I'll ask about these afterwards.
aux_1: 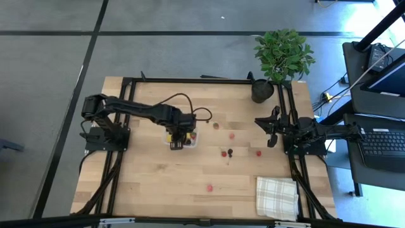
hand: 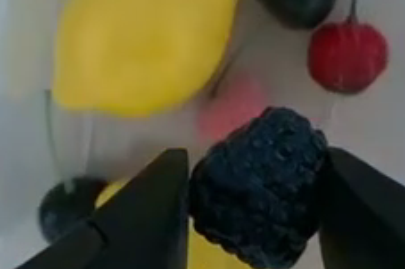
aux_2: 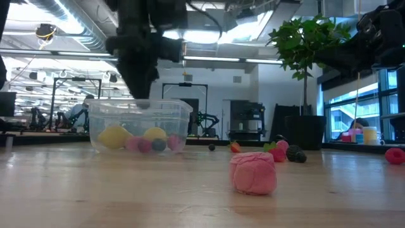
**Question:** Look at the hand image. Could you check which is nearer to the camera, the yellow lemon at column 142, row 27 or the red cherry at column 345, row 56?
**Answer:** the yellow lemon

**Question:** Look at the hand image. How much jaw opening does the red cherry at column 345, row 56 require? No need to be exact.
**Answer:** 2 cm

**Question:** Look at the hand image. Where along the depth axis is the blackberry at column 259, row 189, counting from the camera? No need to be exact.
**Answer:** 10 cm

